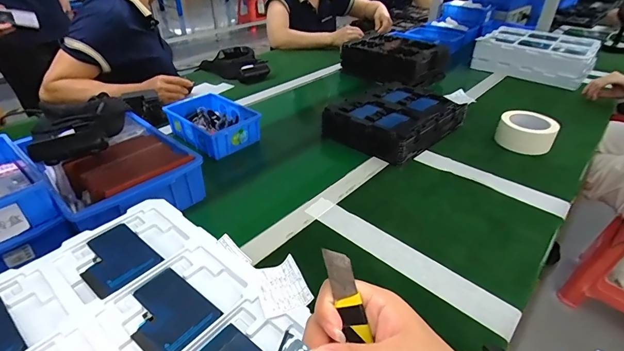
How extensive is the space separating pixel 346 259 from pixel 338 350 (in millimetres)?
55

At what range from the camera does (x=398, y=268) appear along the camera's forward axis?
1.607 feet

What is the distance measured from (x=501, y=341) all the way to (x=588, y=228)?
4.202 feet

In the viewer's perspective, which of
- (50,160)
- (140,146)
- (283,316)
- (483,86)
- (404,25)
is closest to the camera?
(283,316)

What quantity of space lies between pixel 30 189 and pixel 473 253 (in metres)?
0.612

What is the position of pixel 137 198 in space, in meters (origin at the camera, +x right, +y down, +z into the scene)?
(-0.257, 0.035, 0.516)

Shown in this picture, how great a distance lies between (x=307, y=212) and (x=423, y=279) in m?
0.212

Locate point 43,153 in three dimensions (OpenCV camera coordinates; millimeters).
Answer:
(-413, -34, 537)

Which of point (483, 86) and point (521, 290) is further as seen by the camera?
point (483, 86)

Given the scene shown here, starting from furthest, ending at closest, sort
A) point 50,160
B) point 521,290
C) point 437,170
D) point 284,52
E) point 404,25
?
point 404,25 > point 284,52 > point 437,170 > point 50,160 > point 521,290

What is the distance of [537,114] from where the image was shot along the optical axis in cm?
77.2

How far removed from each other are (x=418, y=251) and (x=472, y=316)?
0.371ft

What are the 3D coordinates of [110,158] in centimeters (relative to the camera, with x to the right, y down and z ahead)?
(-33.4, -2.9, 57.8)

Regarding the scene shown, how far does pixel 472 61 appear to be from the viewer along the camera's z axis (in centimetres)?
119.3

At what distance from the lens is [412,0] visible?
192.0 centimetres

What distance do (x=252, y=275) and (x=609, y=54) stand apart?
1.623 metres

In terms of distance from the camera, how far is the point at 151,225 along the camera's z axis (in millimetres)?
432

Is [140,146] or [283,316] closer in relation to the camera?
[283,316]

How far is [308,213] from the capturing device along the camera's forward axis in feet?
1.922

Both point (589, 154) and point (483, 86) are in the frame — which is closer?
point (589, 154)

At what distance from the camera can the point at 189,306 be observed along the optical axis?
0.343m

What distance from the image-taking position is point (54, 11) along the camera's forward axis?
1406mm

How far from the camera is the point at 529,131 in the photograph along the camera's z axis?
72.4 centimetres
